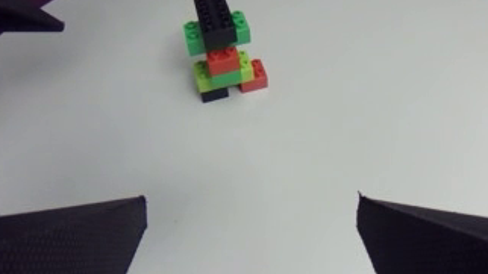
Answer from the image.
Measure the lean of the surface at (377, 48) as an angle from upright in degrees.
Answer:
90
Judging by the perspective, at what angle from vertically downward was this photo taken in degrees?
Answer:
33
